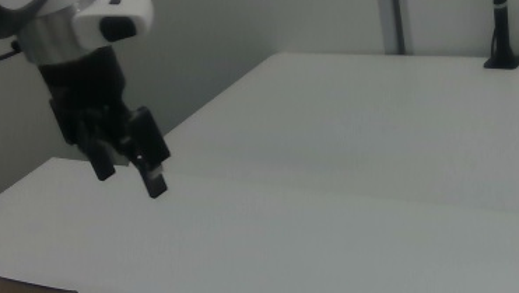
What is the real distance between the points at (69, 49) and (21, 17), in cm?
8.6
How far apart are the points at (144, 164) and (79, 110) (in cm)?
8.3
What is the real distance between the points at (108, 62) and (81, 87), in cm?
3.7
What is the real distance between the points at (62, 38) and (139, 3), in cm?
8.1
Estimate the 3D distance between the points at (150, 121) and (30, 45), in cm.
13.2
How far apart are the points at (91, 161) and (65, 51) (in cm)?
17.3
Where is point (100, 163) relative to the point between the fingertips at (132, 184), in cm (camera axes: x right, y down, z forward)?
-3.9, -2.4, 1.3
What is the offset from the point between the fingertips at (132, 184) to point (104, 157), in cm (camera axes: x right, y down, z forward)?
-3.5, -3.1, 1.6
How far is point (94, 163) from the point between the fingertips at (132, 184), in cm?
5.1
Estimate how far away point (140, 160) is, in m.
0.877
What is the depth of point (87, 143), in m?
0.925
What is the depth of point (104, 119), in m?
0.868
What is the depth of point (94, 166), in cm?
95.1
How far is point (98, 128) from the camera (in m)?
0.868
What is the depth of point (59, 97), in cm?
84.3
